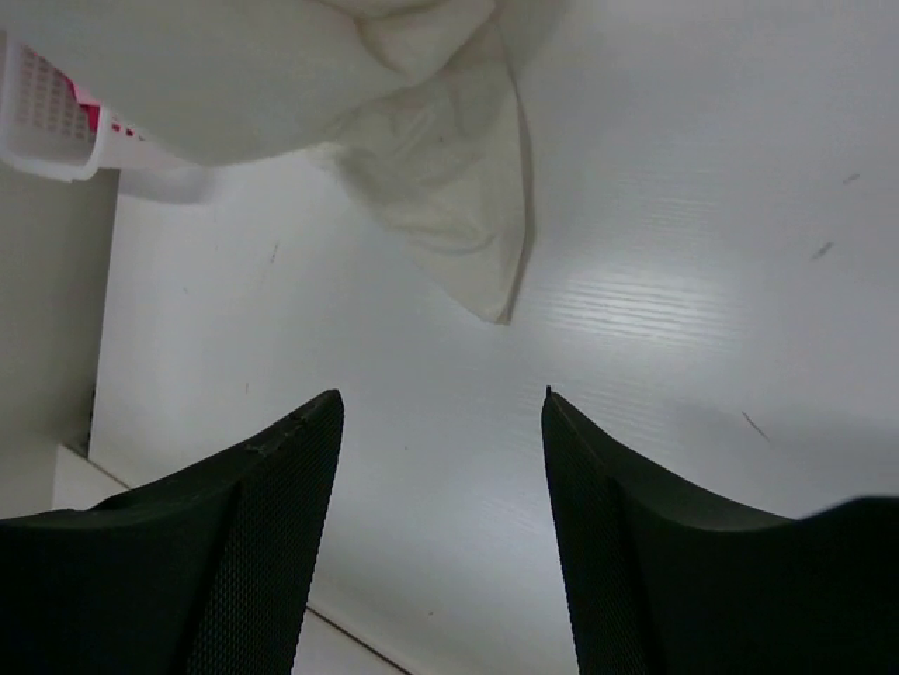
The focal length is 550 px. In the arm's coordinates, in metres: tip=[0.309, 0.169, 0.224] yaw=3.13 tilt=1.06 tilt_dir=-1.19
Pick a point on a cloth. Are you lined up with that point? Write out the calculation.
Cloth: pixel (226, 78)
Going straight down, the gripper lands at: (653, 386)
Error right in the image ~ -0.171 m
Error up in the image ~ 0.163 m
Image right, in the arm's axes = (cos(yaw), sin(yaw)) = (cos(3.13), sin(3.13)) = (-1.000, 0.012)
Image up, in the arm's axes = (-sin(yaw), cos(yaw)) = (-0.012, -1.000)
Move = error right * image right + error up * image up = -0.171 * (-1.000, 0.012) + 0.163 * (-0.012, -1.000) = (0.169, -0.165) m
New position = tip + move = (0.309, 0.169) + (0.169, -0.165) = (0.478, 0.004) m
Length of the move = sqrt(0.169**2 + (-0.165)**2) = 0.236 m
Lined up (within 0.02 m)? 0.236 >= 0.02, so no
